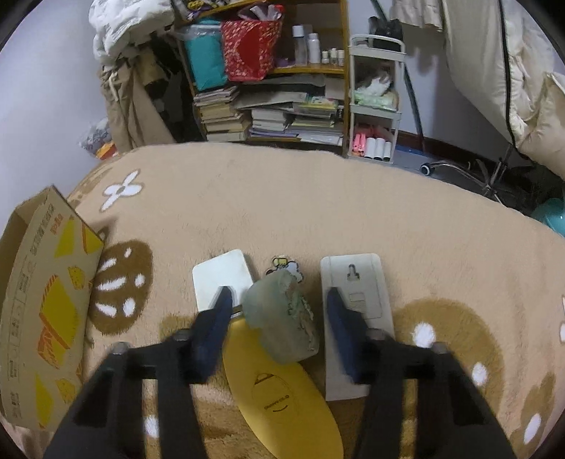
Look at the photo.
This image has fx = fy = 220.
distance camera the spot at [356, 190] It's roughly 23.5 centimetres from the lens.
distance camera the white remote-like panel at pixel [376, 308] It's roughly 13.9 centimetres from the lens.
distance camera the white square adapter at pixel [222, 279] It's roughly 15.9 centimetres from the lens.
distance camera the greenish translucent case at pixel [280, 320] It's roughly 11.2 centimetres from the lens.
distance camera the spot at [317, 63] It's roughly 71.0 centimetres from the lens.
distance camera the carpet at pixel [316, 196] It's roughly 23.3 centimetres from the lens.
